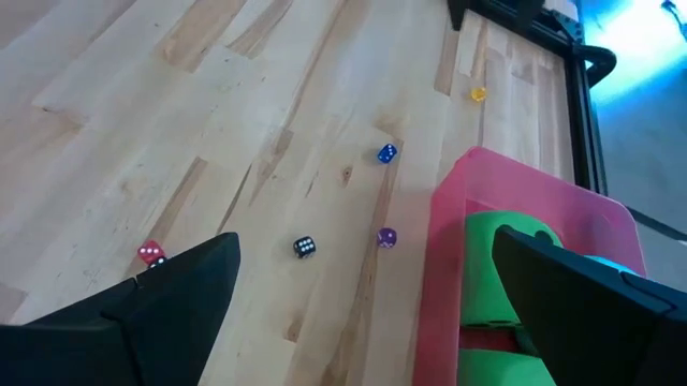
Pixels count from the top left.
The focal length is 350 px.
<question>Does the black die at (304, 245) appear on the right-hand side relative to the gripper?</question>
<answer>No.</answer>
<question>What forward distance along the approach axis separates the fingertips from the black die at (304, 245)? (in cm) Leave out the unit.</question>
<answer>15.0</answer>
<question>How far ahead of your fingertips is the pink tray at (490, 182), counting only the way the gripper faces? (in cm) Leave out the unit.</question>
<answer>22.7</answer>
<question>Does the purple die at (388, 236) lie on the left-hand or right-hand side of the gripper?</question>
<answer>right</answer>
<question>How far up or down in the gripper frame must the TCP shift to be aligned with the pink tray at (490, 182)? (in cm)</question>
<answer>5.5 down</answer>
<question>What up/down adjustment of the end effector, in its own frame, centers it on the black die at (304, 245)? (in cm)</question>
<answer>8.1 down</answer>
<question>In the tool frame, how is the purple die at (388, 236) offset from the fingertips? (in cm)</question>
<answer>3.0 right; 8.8 down; 17.8 forward</answer>
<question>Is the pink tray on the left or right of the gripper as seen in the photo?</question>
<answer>right</answer>
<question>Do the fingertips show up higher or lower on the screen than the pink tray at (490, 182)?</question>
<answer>Lower.</answer>
